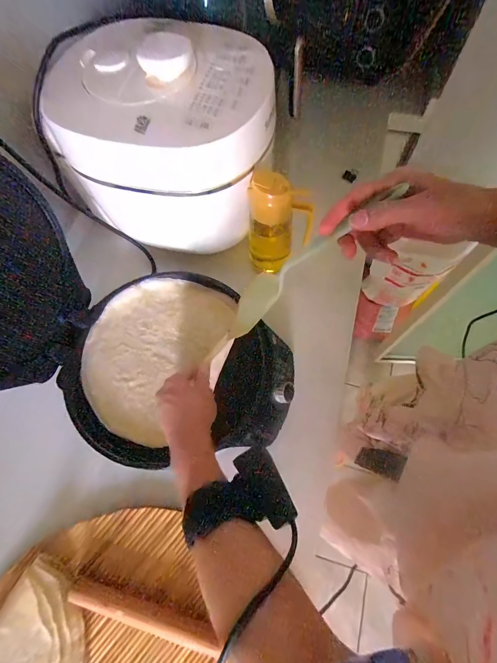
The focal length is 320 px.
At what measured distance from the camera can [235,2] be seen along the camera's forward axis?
551 mm

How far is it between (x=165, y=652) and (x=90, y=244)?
653 millimetres

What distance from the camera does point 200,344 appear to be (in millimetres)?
485

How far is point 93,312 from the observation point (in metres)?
0.509

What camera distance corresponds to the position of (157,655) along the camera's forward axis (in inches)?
15.13

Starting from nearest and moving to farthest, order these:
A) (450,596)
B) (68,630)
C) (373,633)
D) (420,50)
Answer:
(450,596), (68,630), (420,50), (373,633)

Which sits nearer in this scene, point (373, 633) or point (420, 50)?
point (420, 50)

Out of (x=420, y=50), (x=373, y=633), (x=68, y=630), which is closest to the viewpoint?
(x=68, y=630)

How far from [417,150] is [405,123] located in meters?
0.110

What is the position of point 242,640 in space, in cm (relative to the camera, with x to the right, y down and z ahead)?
(-0.4, 20.5, 21.3)

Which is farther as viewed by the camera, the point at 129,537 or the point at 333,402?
the point at 333,402

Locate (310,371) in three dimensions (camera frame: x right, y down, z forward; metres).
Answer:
(0.133, 0.085, 0.686)

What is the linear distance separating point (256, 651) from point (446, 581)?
5.30 inches

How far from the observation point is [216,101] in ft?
1.295

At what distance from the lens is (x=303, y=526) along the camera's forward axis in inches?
42.17

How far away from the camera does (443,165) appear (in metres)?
0.855

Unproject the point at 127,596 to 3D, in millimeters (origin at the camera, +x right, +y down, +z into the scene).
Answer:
(-144, 317, 383)

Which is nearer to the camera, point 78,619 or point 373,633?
point 78,619

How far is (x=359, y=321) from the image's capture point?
63.9 cm

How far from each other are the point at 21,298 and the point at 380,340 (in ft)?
2.043

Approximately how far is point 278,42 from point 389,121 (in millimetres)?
330

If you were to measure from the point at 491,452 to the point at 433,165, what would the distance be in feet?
2.906

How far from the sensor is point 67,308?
48.1 centimetres
